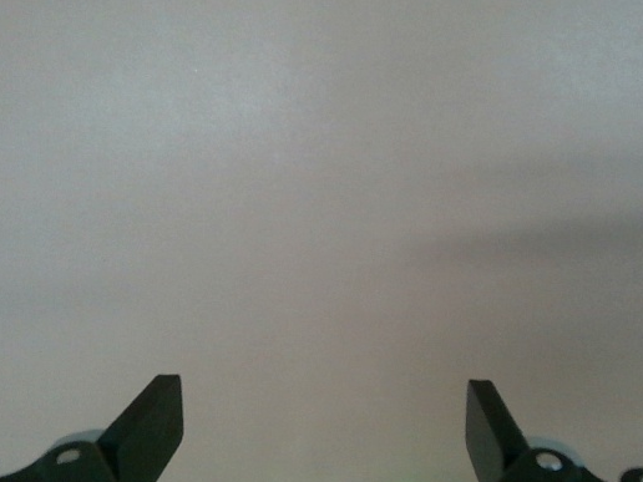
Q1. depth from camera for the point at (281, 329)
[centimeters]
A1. 64.1cm

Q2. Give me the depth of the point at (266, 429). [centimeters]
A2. 67.4cm

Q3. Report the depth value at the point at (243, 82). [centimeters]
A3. 57.7cm

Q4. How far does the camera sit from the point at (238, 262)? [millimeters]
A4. 626mm

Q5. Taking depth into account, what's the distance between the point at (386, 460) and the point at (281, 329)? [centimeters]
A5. 23.6cm

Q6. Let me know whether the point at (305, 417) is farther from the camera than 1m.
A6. no

